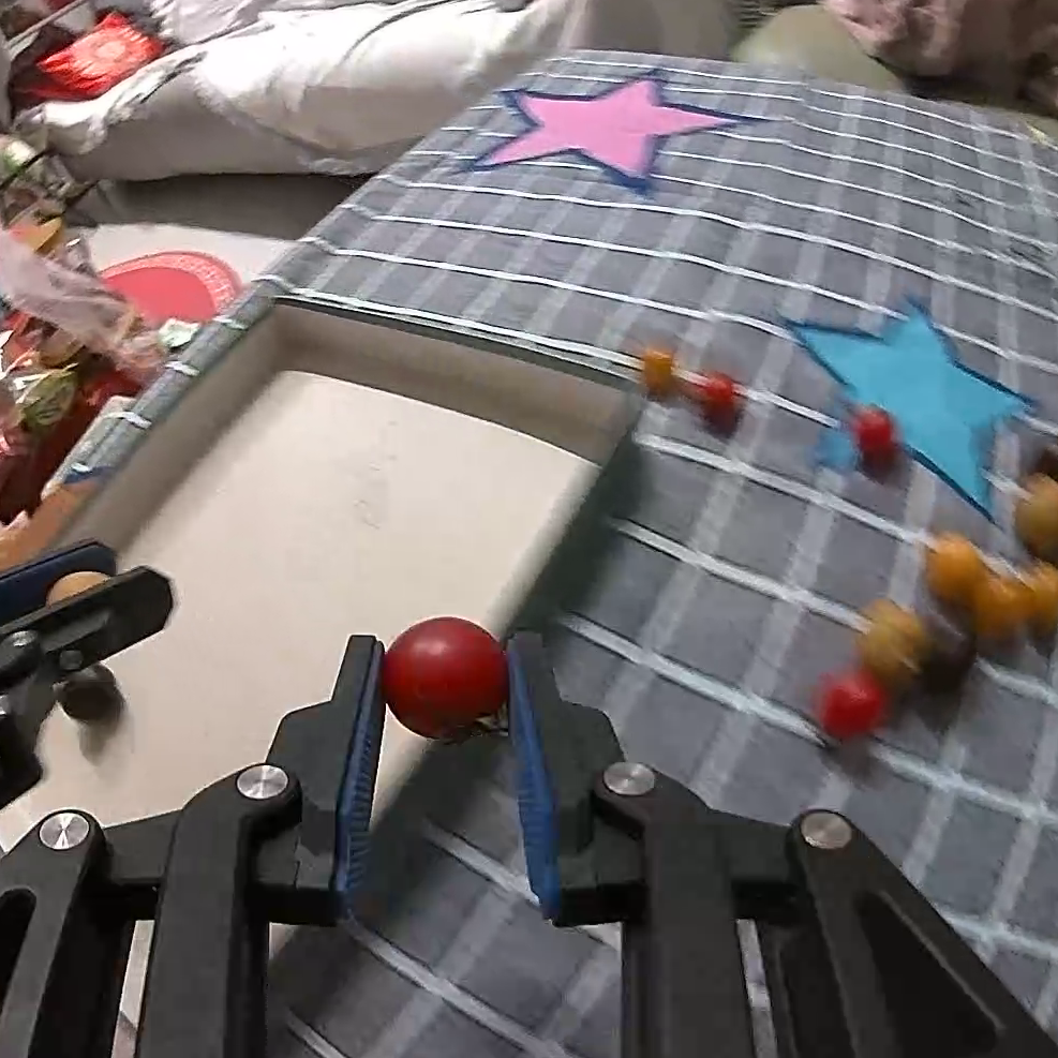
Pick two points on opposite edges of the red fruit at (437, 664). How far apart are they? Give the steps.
Real span ≈ 2.1 cm
Endpoints: (415, 625), (473, 726)
Apparent span = √((473 - 415)² + (726 - 625)²) = 116 px
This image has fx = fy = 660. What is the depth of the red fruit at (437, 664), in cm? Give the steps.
Distance = focal length · real span / apparent span = 660 · 2.1 / 116 = 11.9 cm
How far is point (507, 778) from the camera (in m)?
0.198
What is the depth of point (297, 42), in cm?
127.4
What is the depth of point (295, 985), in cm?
17.0
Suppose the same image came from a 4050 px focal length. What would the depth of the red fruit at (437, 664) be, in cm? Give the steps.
Distance = focal length · real span / apparent span = 4050 · 2.1 / 116 = 73.3 cm
